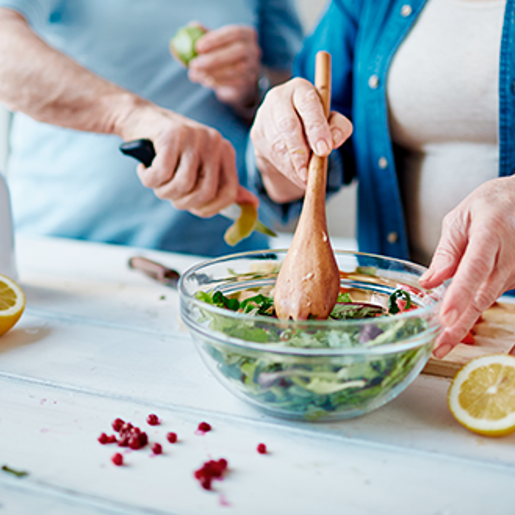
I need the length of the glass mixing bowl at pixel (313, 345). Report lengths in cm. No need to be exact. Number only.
20
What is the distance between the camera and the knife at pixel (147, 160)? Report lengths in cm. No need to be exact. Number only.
108
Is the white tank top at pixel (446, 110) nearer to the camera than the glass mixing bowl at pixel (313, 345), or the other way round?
glass mixing bowl
